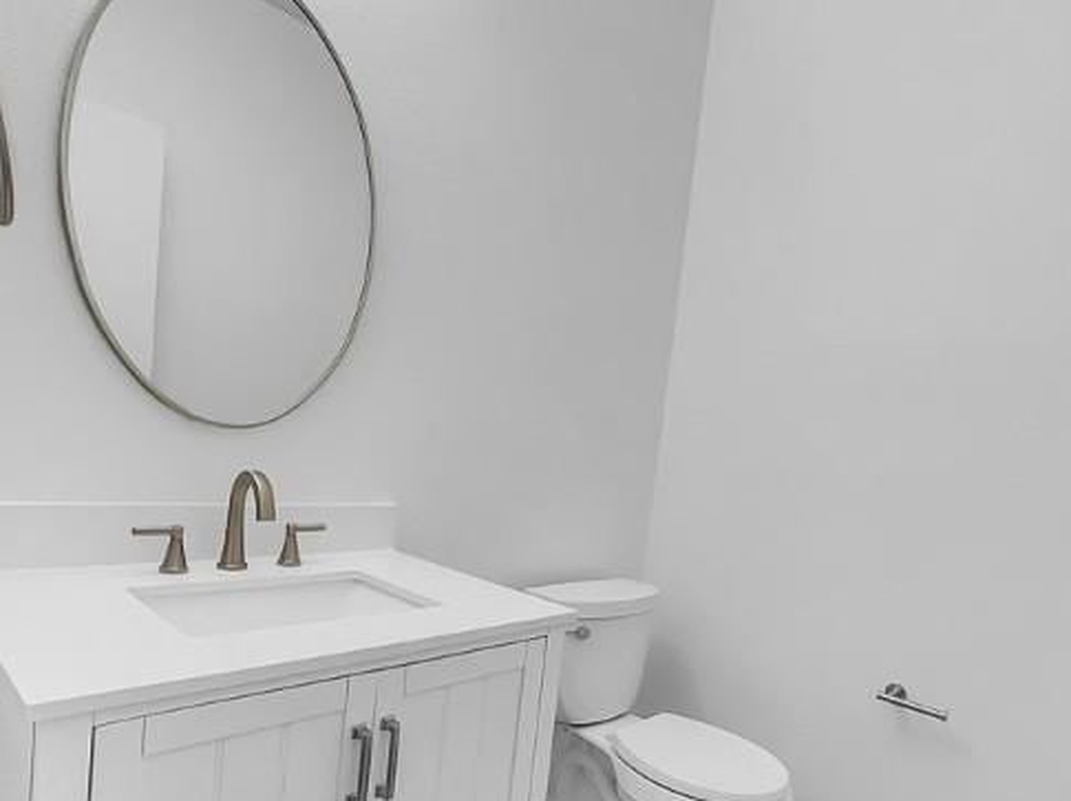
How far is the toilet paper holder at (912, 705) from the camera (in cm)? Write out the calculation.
Edge pixels: (877, 691), (948, 720)
Actual span ≈ 17.9 cm
Span in pixels = √((948 − 877)² + (720 − 691)²) = 77 px
Focal length ≈ 770 px
Distance = focal length × actual span ÷ span in pixels = 770 × 17.9 ÷ 77 = 179.0 cm
